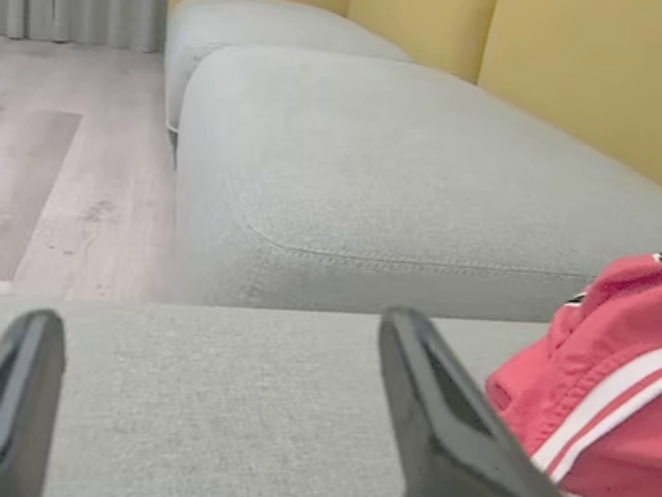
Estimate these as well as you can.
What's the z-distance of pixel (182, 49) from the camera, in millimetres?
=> 1952 millimetres.
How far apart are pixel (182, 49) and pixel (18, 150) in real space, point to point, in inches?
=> 18.7 inches.
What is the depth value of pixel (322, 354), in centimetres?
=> 39.8 centimetres.
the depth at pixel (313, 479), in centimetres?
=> 29.6 centimetres.
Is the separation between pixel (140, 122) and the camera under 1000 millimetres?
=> No.
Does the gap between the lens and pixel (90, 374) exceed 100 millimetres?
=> Yes.
